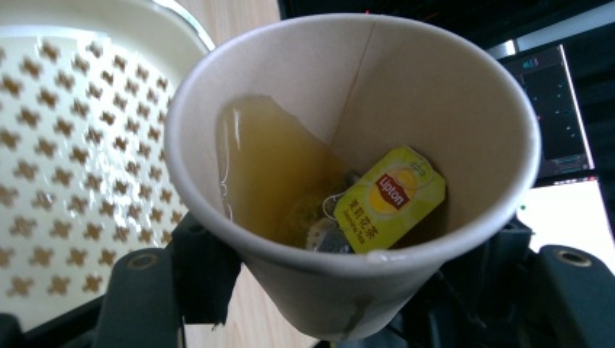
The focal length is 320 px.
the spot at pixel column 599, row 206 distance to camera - 1.51m
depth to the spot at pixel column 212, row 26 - 0.36m
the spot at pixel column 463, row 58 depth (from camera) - 0.07m
